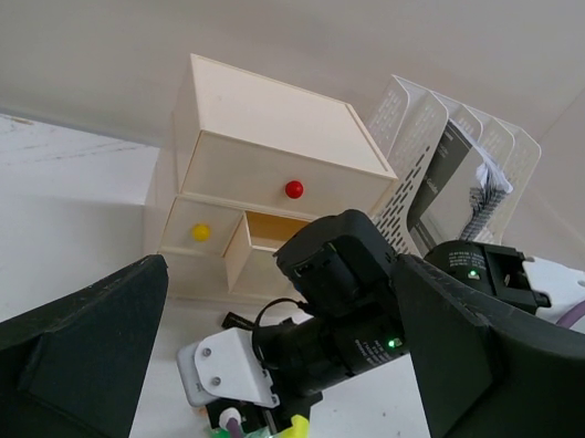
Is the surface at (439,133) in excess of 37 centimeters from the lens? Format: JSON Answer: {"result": true}
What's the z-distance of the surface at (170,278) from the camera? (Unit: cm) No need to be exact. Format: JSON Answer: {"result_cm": 51}
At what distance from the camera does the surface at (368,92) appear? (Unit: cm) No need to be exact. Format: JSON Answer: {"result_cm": 81}
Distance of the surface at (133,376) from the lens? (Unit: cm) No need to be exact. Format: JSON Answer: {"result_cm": 12}
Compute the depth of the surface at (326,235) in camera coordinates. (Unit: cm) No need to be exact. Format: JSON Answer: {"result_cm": 30}
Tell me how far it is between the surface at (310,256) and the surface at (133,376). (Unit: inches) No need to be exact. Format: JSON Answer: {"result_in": 7}
